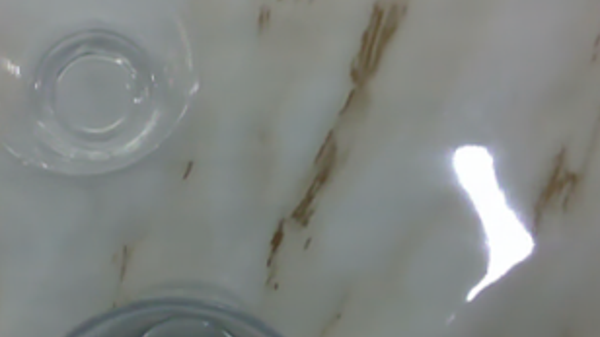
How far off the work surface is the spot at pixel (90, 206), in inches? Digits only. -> 0.0
